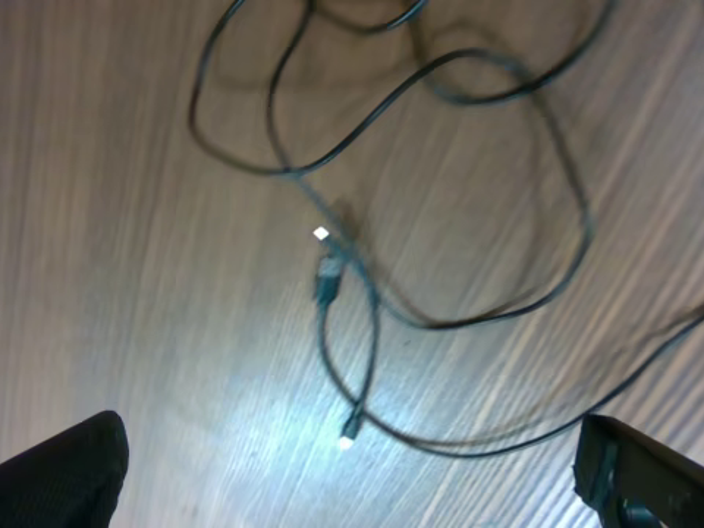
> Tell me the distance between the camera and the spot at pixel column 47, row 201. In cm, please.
37.3 centimetres.
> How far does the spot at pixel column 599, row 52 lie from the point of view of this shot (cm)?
22.2 centimetres.
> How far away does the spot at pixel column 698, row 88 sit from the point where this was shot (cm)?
21.3 centimetres.
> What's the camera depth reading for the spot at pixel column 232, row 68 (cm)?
28.8 centimetres.
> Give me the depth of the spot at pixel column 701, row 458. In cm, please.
25.9 centimetres.
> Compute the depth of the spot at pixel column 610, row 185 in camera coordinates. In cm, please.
23.6 centimetres.
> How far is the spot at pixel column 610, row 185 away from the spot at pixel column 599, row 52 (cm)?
6.4 centimetres.
